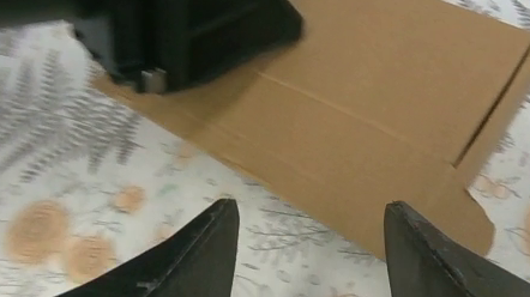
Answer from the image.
Could you estimate how far the box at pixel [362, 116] is from the fingertips of the gripper? Answer in a sentence. -> Distance from the claw tips to the box is estimated at 9.5 centimetres.
